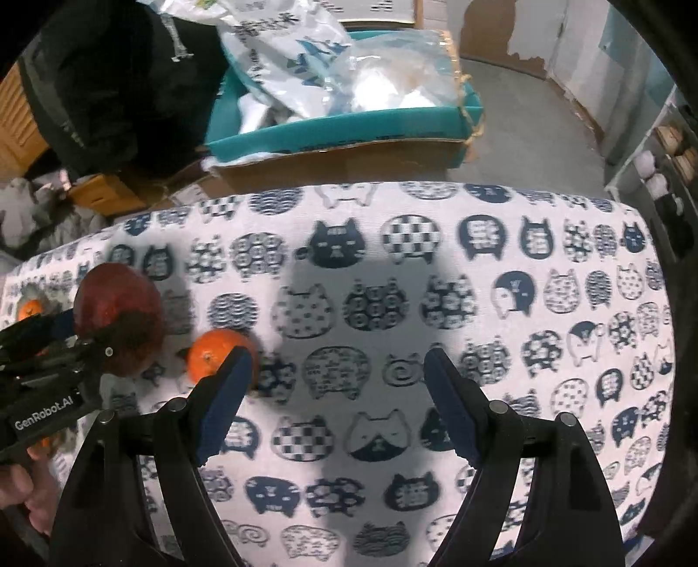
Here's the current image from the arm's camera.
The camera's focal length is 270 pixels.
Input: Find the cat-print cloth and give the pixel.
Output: 436,271
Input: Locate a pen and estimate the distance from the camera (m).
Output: Not in this picture
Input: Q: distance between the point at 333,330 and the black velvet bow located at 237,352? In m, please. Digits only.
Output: No black velvet bow in view
